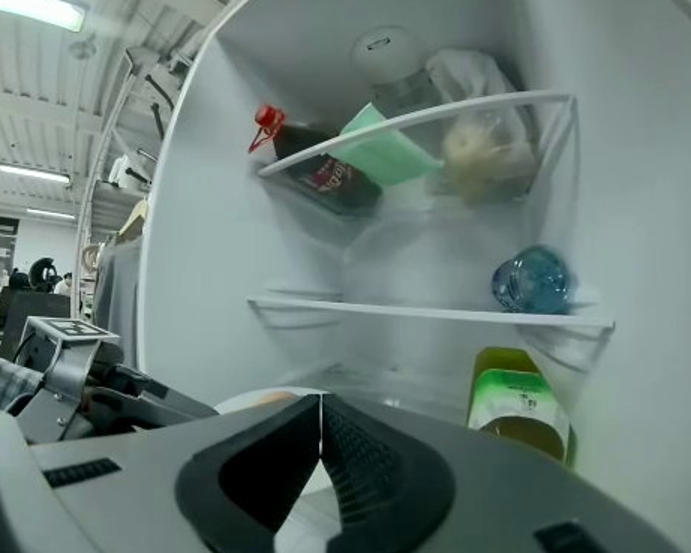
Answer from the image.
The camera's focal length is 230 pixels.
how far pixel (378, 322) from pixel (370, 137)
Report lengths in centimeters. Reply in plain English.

The distance from pixel (378, 322) to pixel (370, 137) is 37.5 cm.

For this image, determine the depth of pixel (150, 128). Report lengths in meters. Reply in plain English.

Measured from the camera, pixel (150, 128) is 0.838 m away.

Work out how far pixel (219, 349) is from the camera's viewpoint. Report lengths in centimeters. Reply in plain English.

The camera sees pixel (219, 349) at a depth of 27.3 cm.

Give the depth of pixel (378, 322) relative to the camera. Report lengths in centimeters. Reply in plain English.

From the lens, pixel (378, 322) is about 50.5 cm away.

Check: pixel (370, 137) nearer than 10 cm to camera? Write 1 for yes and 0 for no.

0

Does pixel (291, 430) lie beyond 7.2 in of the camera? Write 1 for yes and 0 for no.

0

